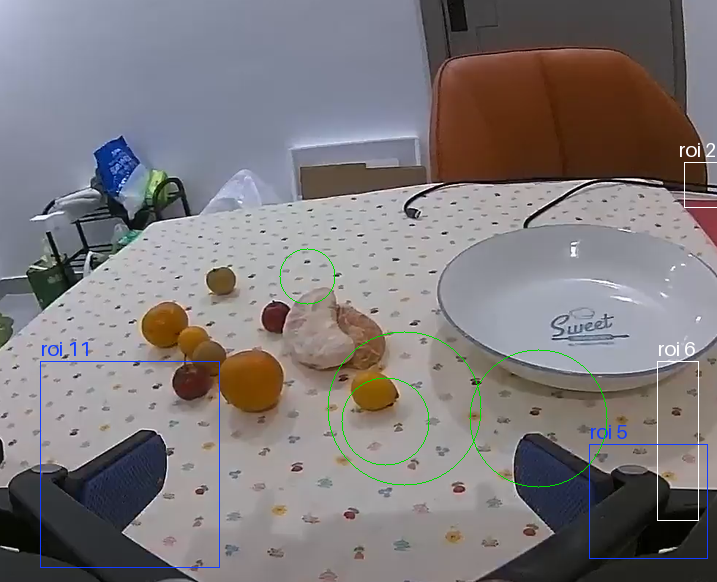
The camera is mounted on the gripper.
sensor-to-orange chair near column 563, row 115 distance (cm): 79.5
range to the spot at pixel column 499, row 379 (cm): 34.2
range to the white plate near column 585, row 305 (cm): 38.9
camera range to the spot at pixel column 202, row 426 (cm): 34.0
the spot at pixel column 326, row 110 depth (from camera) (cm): 185.4
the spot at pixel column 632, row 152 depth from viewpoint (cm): 78.1
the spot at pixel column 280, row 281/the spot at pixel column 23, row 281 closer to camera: spot at pixel column 280, row 281
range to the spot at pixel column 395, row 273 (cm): 48.9
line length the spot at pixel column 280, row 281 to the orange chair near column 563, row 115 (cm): 55.7
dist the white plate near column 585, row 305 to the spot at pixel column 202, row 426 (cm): 28.9
